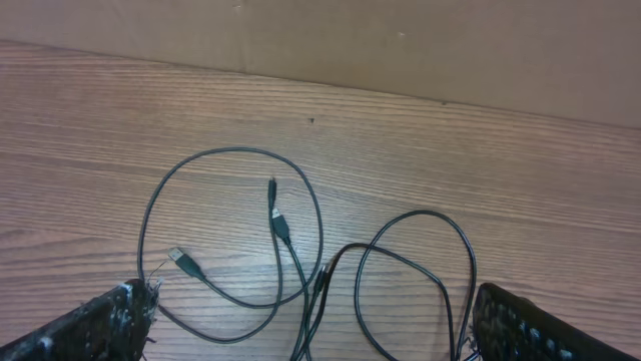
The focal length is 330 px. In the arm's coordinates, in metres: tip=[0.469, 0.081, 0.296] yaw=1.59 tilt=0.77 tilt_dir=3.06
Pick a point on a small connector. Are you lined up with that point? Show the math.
Small connector: at (185, 262)
Where the gripper would land if lowered straight down: (291, 294)
Offset right in the picture ≈ -0.124 m
Offset up in the picture ≈ 0.033 m
Picture right, in the arm's axes = (cos(yaw), sin(yaw)) = (cos(1.59), sin(1.59)) = (-0.019, 1.000)
Picture up, in the arm's axes = (-sin(yaw), cos(yaw)) = (-1.000, -0.019)
Move = offset right · picture right + offset up · picture up = -0.124 · (-0.019, 1.000) + 0.033 · (-1.000, -0.019) = (-0.031, -0.125) m
Goal = tip + move = (0.469, 0.081) + (-0.031, -0.125) = (0.438, -0.044) m
Length of the move = √((-0.031)² + (-0.125)²) = 0.129 m
Lined up (within 0.02 m)? 0.129 ≥ 0.02, so no
